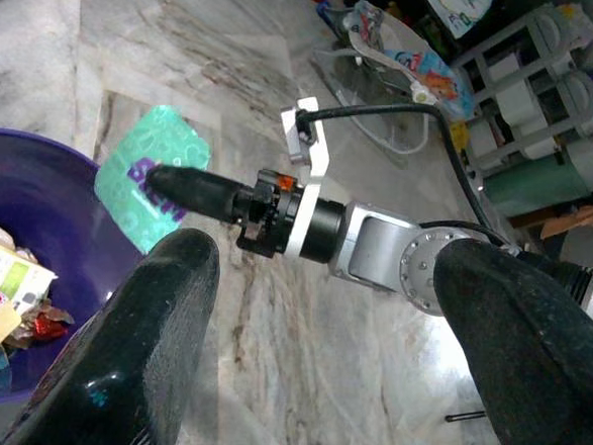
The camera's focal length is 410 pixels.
Compared with the point at (521, 365), is the green packet located at (127, 201) farther from the camera? Reply YES or NO. YES
Distance, the green packet located at (127, 201) to the point at (58, 330)? About 36.9cm
What's the depth to the point at (382, 387)? About 125.3cm
If you stretched a string from the point at (45, 260) straight to the point at (22, 76), how long would it be? About 41.2cm
Assess if the point at (45, 260) is at a larger distance from the camera than the point at (544, 398). Reply YES or NO. YES
Distance of the point at (22, 76) from the lens? About 79.4cm
The point at (288, 217) nearer to the lens than the point at (58, 330)? Reply YES or NO. YES
